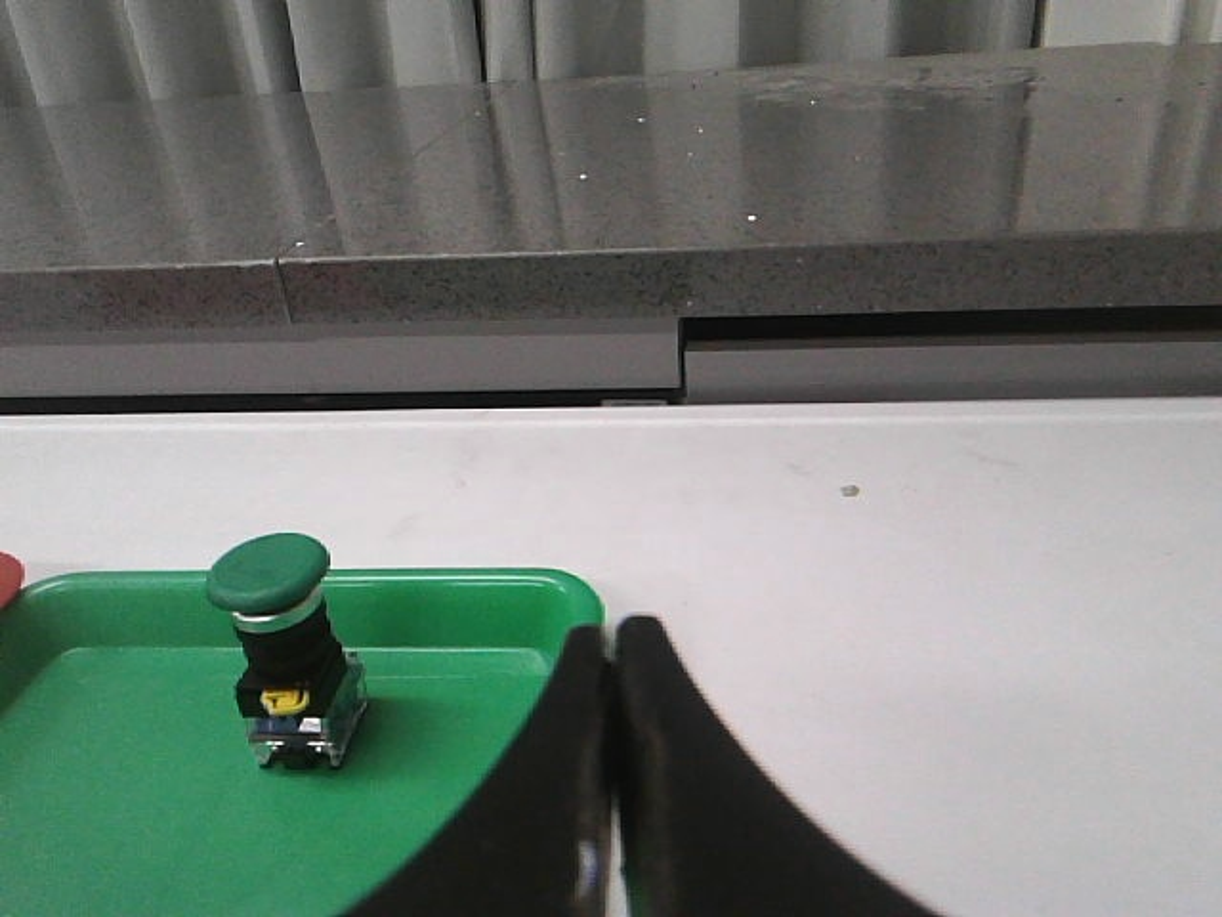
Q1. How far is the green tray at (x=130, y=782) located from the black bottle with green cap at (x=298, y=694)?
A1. My estimate is 0.08 m.

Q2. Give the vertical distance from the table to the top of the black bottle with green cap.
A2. It reaches 0.08 m.

